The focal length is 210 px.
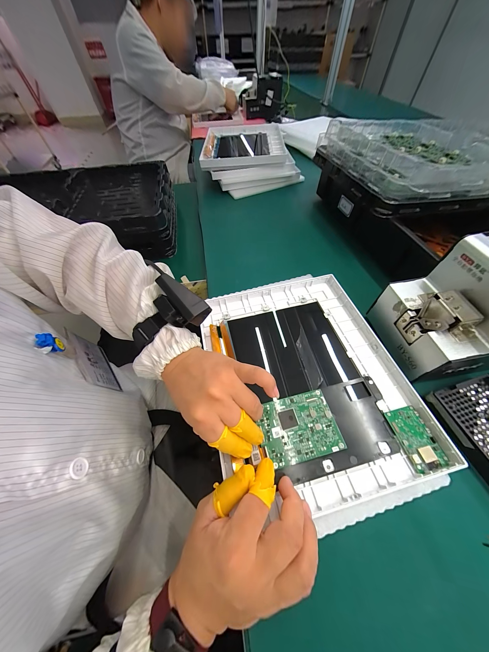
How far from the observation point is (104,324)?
0.831 ft

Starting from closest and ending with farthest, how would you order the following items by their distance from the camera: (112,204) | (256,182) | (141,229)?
(141,229) < (112,204) < (256,182)

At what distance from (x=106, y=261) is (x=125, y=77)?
63.08 inches

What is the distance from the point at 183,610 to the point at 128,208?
0.658 metres

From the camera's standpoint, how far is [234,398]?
0.201 metres

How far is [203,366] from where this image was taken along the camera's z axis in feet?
0.695

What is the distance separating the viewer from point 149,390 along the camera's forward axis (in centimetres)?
44.9

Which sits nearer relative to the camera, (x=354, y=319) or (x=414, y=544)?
(x=414, y=544)

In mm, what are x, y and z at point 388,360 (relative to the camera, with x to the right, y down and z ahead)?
(203, 49, 289)

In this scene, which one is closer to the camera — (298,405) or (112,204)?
(298,405)

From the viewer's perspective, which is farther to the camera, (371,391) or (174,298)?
(371,391)

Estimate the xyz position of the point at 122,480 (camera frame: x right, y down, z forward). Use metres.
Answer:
(-0.155, 0.196, 0.260)

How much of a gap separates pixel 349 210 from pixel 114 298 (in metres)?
0.531

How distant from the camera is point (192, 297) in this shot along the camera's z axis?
0.240 meters

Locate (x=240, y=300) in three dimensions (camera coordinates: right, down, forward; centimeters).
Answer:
(-0.7, -4.7, 37.5)

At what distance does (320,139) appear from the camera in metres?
0.511

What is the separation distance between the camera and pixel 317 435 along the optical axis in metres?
0.240

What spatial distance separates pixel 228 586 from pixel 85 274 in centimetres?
32.2

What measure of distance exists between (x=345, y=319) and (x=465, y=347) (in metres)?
0.141

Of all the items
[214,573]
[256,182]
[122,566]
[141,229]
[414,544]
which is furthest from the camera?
[256,182]

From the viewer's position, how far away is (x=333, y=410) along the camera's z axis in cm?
26.1

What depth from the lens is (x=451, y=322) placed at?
0.783 ft

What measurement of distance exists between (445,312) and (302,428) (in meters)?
0.218
